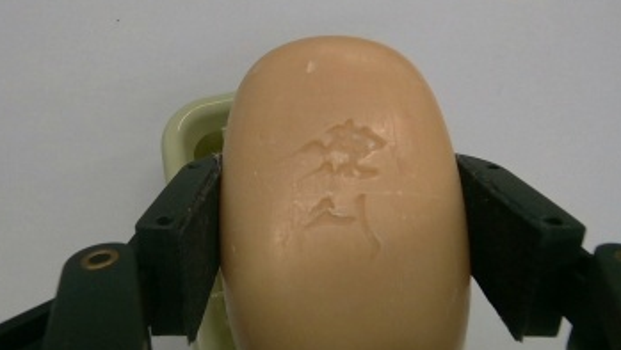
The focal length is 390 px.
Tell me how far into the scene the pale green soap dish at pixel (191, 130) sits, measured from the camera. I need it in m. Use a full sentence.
From where the picture was taken, the pale green soap dish at pixel (191, 130) is about 0.150 m away.
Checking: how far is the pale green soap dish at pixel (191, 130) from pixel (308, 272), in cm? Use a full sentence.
The Euclidean distance from the pale green soap dish at pixel (191, 130) to pixel (308, 272) measures 9.7 cm.
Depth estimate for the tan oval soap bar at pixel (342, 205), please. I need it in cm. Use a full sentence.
From the lens, the tan oval soap bar at pixel (342, 205) is about 7.5 cm away.
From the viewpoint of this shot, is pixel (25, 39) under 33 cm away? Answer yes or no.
yes
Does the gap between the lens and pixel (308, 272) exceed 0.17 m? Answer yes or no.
no
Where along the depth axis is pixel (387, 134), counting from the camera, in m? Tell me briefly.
In camera coordinates, pixel (387, 134) has a depth of 0.080 m.
